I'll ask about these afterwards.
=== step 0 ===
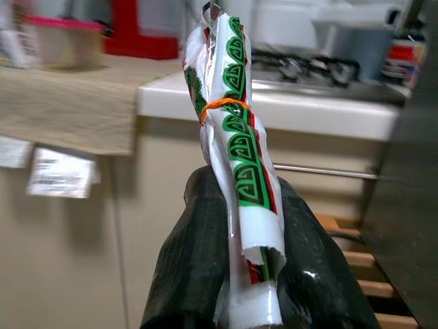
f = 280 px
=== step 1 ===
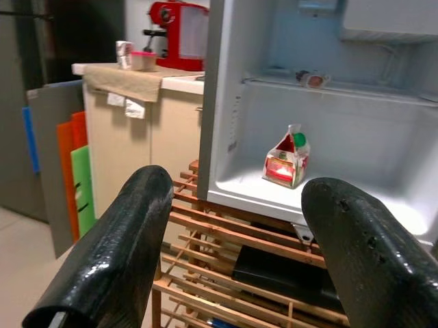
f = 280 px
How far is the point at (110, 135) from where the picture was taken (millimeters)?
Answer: 1086 mm
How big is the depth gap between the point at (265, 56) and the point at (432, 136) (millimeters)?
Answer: 199 mm
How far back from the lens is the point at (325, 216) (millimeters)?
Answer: 86 mm
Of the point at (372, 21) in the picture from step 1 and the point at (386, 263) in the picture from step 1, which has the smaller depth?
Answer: The point at (386, 263) in the picture from step 1
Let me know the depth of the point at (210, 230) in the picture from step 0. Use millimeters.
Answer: 60 mm
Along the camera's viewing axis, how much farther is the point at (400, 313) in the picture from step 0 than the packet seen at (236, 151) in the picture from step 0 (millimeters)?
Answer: 213 mm
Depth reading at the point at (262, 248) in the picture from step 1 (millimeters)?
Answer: 440 mm
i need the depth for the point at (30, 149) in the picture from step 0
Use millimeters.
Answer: 362 mm
